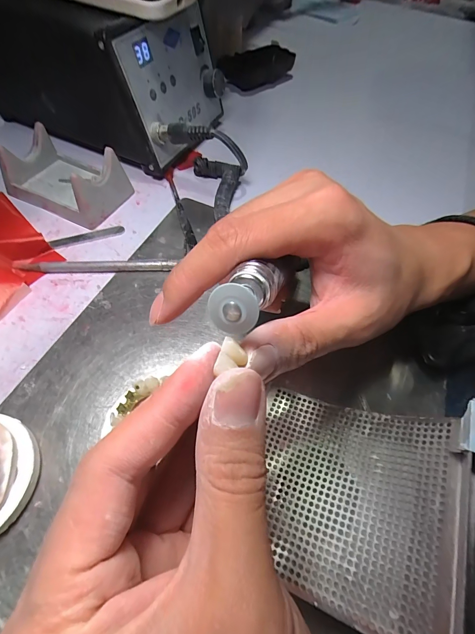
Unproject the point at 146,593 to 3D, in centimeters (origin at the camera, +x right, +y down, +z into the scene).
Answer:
(-2.2, 6.8, 7.7)

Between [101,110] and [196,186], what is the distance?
10.8 centimetres

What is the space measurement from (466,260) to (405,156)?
818mm

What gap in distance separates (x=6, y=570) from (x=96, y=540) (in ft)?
0.448

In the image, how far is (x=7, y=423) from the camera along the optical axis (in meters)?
0.183

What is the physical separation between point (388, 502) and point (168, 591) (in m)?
0.118

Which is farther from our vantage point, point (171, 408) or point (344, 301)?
point (344, 301)

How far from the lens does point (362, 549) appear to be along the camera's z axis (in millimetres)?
145

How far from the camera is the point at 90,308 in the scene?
24.4 cm

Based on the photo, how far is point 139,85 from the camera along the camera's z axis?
0.284 metres

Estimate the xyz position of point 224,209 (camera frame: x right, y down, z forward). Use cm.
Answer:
(-1.2, -9.7, 29.7)

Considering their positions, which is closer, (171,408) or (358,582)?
(171,408)

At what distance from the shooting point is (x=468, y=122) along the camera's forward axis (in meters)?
0.809

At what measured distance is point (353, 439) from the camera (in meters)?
0.180

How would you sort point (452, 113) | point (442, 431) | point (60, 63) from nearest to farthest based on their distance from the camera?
1. point (442, 431)
2. point (60, 63)
3. point (452, 113)

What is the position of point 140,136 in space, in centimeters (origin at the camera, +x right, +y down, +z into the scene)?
(-9.1, -16.8, 30.6)

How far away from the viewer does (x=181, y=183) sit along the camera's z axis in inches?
13.31

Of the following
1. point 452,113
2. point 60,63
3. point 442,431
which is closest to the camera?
point 442,431

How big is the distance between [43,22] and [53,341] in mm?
269

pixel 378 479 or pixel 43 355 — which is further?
pixel 43 355

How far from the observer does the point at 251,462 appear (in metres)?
0.088

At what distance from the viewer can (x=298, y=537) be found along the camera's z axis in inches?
6.23

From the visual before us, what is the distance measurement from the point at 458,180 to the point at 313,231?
106.3cm
